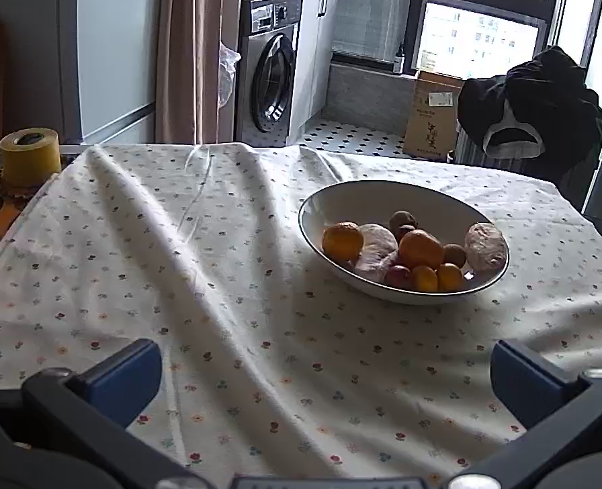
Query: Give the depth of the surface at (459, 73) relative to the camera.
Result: The depth is 2.844 m.
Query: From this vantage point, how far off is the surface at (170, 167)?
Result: Looks like 0.631 m.
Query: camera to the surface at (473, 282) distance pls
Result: 0.451 m.
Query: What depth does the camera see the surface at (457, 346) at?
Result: Roughly 0.397 m.
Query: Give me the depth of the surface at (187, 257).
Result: Its depth is about 0.451 m.
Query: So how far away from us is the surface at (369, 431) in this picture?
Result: That's 0.320 m.
